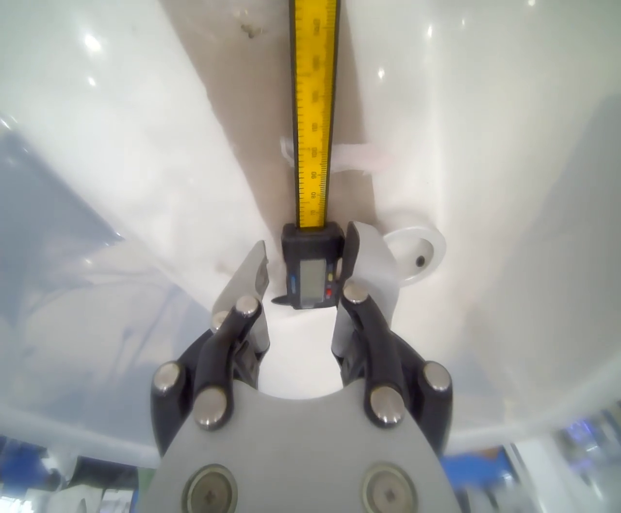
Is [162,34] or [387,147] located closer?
[162,34]

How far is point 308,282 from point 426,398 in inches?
2.87

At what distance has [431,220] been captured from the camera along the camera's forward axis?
13.6 cm

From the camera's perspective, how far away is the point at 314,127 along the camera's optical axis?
0.09m

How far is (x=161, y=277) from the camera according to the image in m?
0.15

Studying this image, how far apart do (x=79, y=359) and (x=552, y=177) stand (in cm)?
26.0

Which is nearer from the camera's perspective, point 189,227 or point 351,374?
point 351,374

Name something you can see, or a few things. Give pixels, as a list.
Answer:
- clear bin (121,145)
- white ring (414,253)

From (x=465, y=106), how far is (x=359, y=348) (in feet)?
0.36

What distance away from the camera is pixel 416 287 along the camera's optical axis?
0.18 metres

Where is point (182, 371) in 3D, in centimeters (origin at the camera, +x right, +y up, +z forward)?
(-3.7, -3.8, 7.0)

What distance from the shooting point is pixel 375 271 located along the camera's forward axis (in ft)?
0.31

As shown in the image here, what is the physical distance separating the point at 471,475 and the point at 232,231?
4.05m

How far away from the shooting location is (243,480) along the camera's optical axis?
0.05 metres

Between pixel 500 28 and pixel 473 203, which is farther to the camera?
pixel 473 203

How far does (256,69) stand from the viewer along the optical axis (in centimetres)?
8.5

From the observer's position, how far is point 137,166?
108 millimetres

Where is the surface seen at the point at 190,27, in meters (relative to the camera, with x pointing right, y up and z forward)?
(-0.039, 0.076, 0.075)
